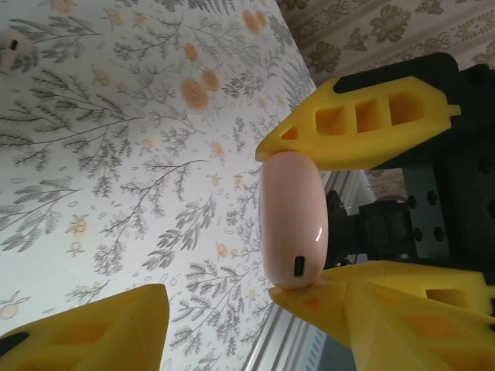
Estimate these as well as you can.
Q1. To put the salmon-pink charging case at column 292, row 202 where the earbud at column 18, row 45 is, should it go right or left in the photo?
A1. Left.

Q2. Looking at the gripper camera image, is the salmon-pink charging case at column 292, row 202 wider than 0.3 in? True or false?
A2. True.

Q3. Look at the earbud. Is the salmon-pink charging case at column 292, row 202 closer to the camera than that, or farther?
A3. Closer.

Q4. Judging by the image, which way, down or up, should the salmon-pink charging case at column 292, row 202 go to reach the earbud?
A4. Up.

